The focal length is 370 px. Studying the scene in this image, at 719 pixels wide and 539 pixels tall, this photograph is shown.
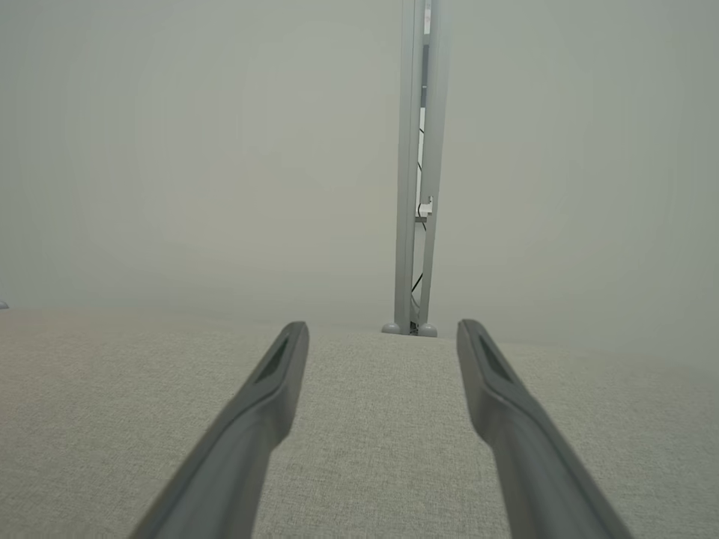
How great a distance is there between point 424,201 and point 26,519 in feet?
2.068

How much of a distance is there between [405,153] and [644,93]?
14.90 inches

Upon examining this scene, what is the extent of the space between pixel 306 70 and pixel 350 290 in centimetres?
39.3

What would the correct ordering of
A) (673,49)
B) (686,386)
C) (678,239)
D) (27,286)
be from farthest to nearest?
(27,286), (678,239), (673,49), (686,386)

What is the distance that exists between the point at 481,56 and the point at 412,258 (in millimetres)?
349

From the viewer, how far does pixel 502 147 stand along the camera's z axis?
2.050 ft

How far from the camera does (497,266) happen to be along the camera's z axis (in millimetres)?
681

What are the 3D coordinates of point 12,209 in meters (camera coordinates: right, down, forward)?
(-0.738, -0.128, 0.806)

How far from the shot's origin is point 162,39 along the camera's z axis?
663mm

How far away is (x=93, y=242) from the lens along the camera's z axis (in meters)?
0.800

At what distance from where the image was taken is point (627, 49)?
1.798ft

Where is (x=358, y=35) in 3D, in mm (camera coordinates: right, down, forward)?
(-2, -373, 617)

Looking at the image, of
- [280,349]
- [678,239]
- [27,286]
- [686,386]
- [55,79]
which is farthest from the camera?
[27,286]

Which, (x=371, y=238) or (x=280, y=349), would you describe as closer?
(x=280, y=349)

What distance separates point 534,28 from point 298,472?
67.6 centimetres

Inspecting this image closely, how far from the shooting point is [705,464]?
0.251 meters

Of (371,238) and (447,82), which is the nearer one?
(447,82)

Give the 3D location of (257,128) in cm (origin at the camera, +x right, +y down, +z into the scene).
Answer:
(-18.1, -24.8, 68.3)

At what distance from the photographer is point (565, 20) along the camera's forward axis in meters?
0.558

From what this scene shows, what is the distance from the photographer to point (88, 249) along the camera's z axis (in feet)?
2.645

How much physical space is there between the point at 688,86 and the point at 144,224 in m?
0.979

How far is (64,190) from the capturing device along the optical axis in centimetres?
77.4

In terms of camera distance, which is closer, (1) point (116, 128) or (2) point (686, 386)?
(2) point (686, 386)
